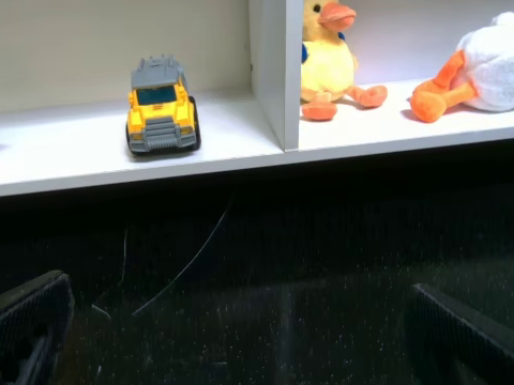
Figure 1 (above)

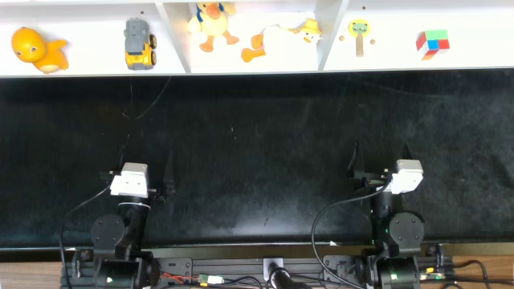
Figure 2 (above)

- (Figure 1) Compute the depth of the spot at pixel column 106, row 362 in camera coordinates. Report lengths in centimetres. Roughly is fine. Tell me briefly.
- Estimated at 24 centimeters.
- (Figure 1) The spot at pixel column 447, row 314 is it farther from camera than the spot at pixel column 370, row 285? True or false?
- False.
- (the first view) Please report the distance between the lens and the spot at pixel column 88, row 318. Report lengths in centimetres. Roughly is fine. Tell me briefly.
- The depth is 27 centimeters.
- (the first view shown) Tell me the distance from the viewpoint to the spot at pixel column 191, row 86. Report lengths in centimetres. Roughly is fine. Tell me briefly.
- I'd say 45 centimeters.
